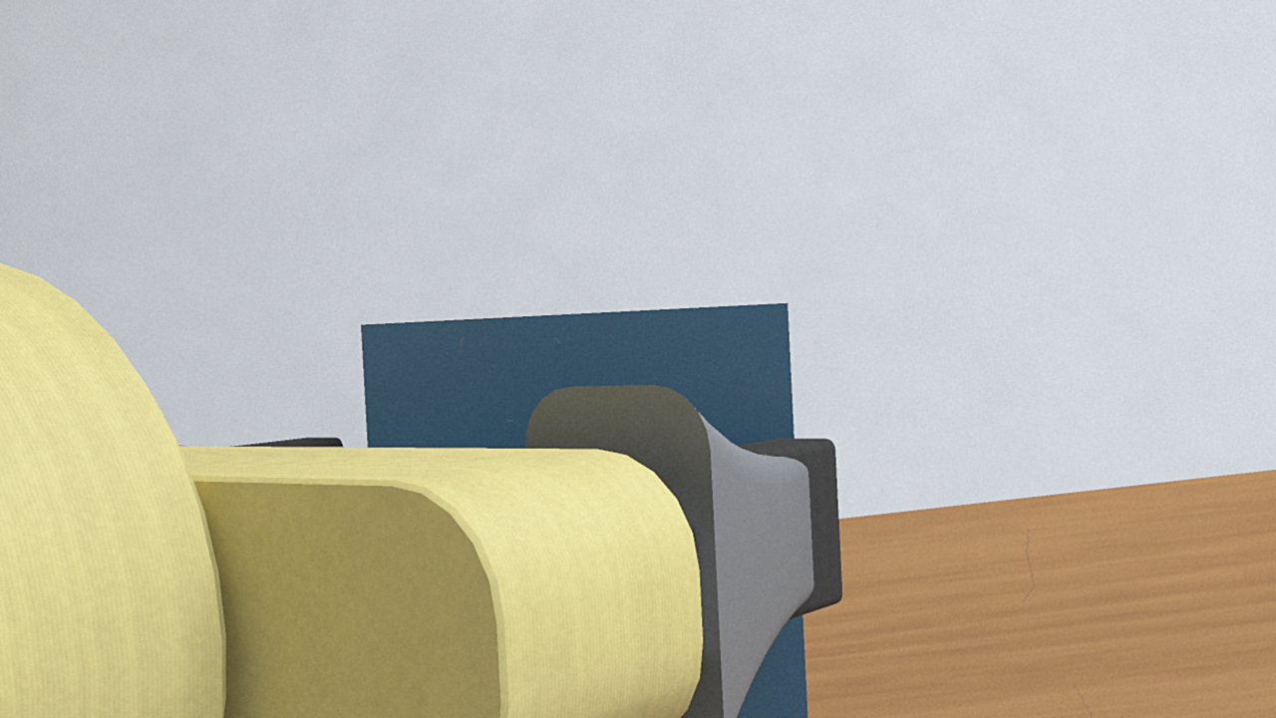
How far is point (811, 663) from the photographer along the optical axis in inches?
14.51

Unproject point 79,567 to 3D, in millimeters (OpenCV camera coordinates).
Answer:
(-45, 17, 140)

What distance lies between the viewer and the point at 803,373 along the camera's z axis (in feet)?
3.760

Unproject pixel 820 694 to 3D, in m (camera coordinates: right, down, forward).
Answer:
(0.039, 0.071, 0.366)

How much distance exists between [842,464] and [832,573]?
91.3 centimetres

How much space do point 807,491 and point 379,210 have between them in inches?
40.24

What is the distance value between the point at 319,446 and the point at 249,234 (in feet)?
3.164

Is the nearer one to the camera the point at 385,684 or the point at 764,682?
the point at 385,684

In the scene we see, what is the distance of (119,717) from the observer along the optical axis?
0.142m

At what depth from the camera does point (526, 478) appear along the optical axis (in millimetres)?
148

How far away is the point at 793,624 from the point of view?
0.223 metres

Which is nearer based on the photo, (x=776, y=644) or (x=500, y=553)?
(x=500, y=553)

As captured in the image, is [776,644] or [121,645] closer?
[121,645]

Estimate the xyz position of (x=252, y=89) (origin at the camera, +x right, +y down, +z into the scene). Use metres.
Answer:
(-0.278, -0.194, 1.247)

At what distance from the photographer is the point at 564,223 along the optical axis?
1.197 metres

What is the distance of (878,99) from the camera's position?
4.078 feet

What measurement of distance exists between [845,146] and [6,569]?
1.120m

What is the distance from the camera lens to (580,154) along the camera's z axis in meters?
1.222

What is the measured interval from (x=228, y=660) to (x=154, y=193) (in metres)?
1.105

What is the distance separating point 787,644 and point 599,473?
3.00 inches

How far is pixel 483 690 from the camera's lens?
5.37 inches
